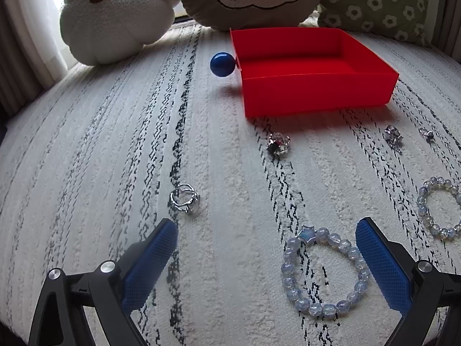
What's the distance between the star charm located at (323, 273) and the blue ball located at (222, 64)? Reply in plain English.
Close to 26.0 centimetres.
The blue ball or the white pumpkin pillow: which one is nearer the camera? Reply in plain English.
the blue ball
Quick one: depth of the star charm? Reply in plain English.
About 14.1 centimetres.
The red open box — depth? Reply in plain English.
That's 22.9 centimetres.
